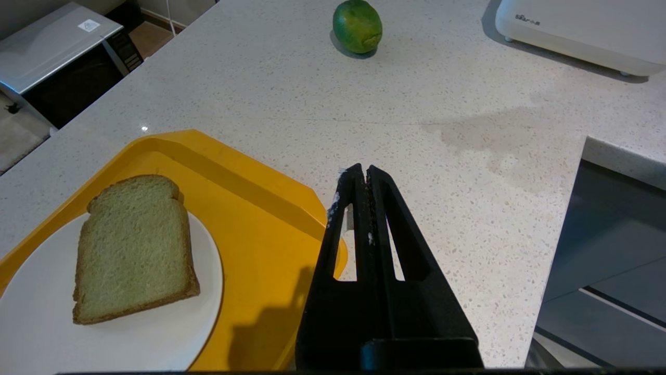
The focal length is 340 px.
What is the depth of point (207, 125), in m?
0.442
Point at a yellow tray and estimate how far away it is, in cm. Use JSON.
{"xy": [260, 211], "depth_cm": 37.6}
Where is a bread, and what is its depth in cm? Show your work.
Position in the image: (135, 266)
Edges: (77, 256), (189, 237)
Size in pixels = √((189 - 77)² + (256 - 237)²) = 114 px
Actual size ≈ 10.9 cm
Distance from the camera = focal length × actual size / size in pixels = 340 × 10.9 / 114 = 32.5 cm
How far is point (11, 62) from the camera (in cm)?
136.5
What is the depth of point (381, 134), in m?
0.431
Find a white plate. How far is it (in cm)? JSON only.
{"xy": [151, 340], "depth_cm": 30.5}
